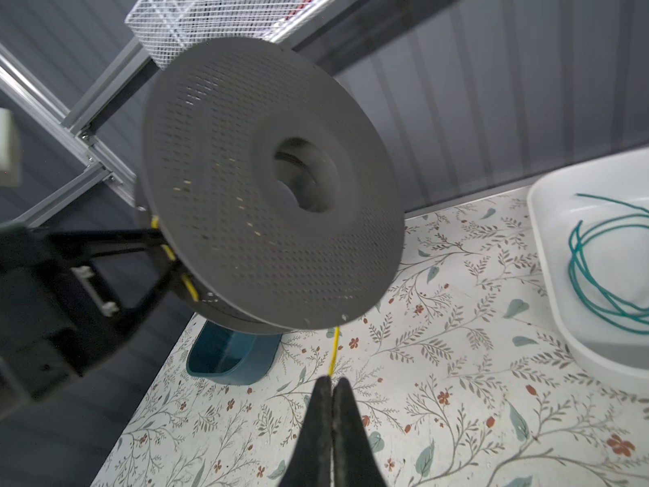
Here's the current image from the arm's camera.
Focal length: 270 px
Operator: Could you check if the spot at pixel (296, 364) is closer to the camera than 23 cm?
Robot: No
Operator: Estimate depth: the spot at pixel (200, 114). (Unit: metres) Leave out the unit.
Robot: 0.147
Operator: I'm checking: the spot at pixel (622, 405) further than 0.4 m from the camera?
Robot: No
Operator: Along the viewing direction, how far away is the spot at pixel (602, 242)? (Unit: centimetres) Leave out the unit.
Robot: 31.1
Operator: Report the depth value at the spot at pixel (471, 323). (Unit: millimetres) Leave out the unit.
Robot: 339
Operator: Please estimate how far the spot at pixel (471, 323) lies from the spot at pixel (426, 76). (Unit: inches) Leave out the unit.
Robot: 13.2
